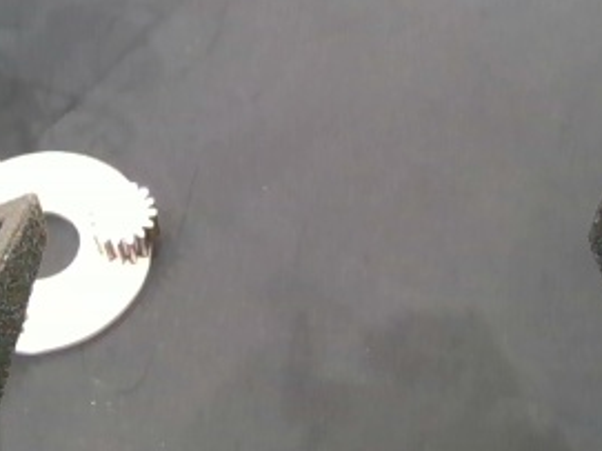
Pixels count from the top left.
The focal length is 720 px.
camera-to-point (596, 378) distance: 43.5 cm
more distant: point (247, 345) or point (5, 349): point (247, 345)
point (78, 201) depth from viewpoint: 45.6 cm
direct distance point (320, 252)–point (596, 378): 18.0 cm
distance between point (427, 381) and point (78, 201): 24.3 cm
depth to point (427, 381): 42.6 cm
